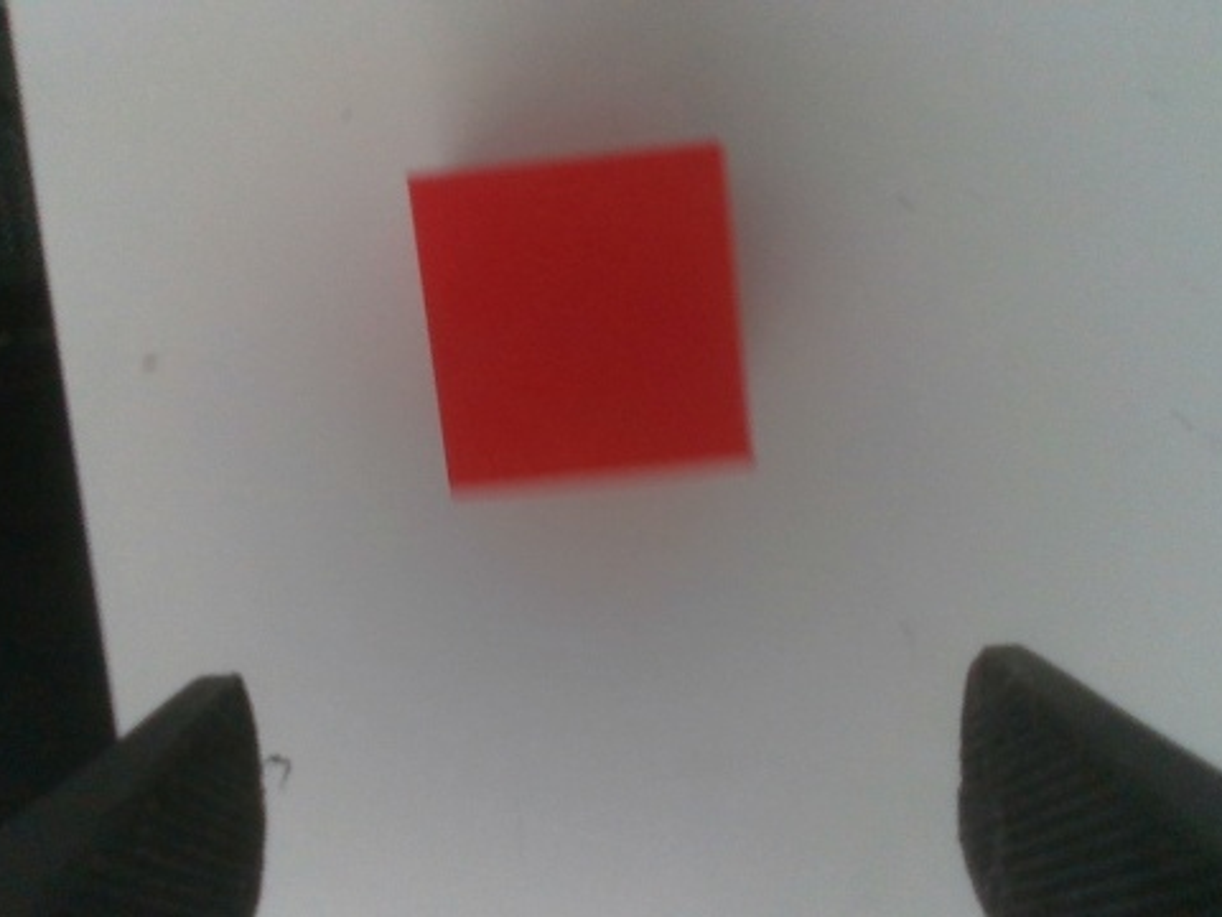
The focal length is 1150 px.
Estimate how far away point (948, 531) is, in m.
0.231
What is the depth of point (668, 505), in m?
0.230
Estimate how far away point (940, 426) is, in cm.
22.8
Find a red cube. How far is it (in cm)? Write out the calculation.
Position in the image: (571, 245)
Endpoints: (430, 335), (734, 302)
Apparent size = √((734 - 430)² + (335 - 302)²) = 306 px
Real size ≈ 4.6 cm
Depth = focal length × real size / apparent size = 1150 × 4.6 / 306 = 17.3 cm
